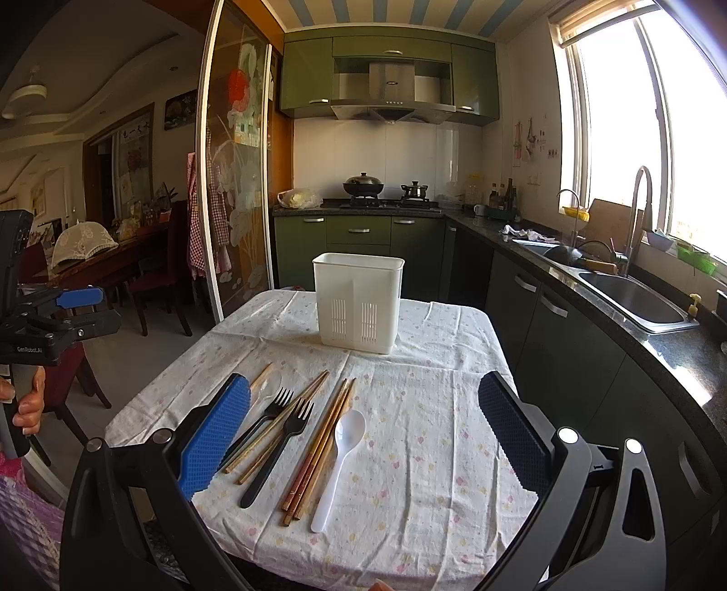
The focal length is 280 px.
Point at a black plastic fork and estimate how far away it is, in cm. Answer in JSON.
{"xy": [294, 425], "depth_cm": 32.3}
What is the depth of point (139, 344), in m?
1.64
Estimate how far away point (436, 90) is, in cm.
192.0
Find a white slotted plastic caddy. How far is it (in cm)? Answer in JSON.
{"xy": [357, 288], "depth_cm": 44.3}
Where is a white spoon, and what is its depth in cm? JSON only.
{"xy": [352, 425], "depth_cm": 33.3}
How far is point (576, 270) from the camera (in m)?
0.70
